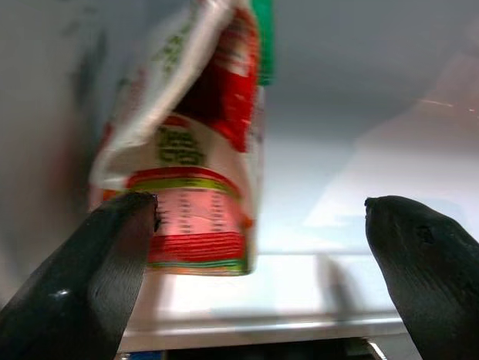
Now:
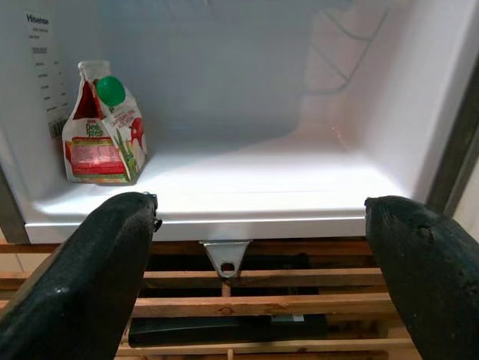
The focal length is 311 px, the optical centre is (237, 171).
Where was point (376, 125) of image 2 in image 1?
out of view
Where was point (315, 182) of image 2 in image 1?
out of view
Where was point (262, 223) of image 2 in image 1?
out of view
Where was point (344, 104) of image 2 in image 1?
out of view
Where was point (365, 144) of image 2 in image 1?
out of view
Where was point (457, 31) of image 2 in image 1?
out of view
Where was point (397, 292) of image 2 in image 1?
on the gripper
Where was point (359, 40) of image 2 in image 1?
out of view
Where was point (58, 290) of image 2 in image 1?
on the gripper
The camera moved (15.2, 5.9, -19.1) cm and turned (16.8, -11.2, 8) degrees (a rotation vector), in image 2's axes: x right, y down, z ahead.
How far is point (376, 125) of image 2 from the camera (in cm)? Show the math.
Same point in image 1: out of view, so can't triangulate
Estimated depth ≈ 34.9 cm
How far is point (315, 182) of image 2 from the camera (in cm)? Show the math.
Same point in image 1: out of view, so can't triangulate
Estimated depth ≈ 32.3 cm
